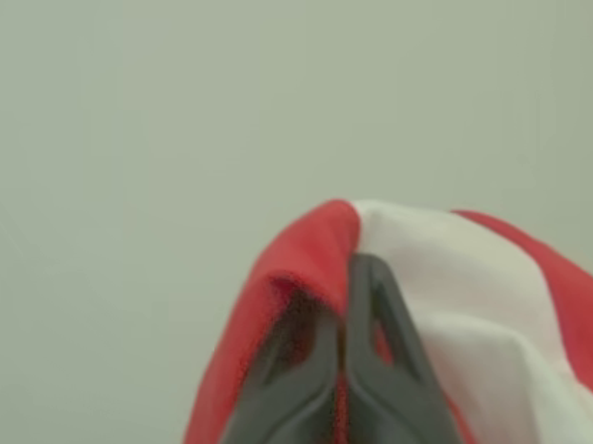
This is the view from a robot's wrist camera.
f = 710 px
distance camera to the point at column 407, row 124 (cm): 51.2
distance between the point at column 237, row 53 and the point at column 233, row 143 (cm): 5.9
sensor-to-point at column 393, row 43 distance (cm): 50.7
